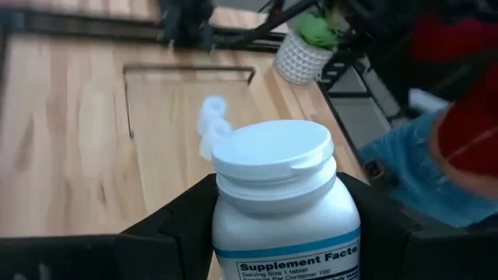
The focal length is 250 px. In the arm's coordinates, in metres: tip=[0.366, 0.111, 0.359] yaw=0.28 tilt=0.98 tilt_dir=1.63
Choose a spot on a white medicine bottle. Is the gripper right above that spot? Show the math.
White medicine bottle: pixel (271, 155)
Going straight down, the gripper lands at: (274, 186)
Gap right in the picture ≈ -0.016 m
Gap up in the picture ≈ -0.008 m (measured parallel to the ground, though from here the point appears above the landing spot)
Picture right, in the arm's axes = (cos(yaw), sin(yaw)) = (cos(0.28), sin(0.28)) = (0.961, 0.276)
Picture up, in the arm's axes = (-sin(yaw), cos(yaw)) = (-0.276, 0.961)
Move = gap right * picture right + gap up * picture up = -0.016 * (0.961, 0.276) + (-0.008) * (-0.276, 0.961) = (-0.013, -0.012) m
New position = tip + move = (0.366, 0.111) + (-0.013, -0.012) = (0.353, 0.099) m
Length of the move = sqrt((-0.013)^2 + (-0.012)^2) = 0.018 m
Lined up (within 0.02 m)? 0.018 < 0.02, so yes
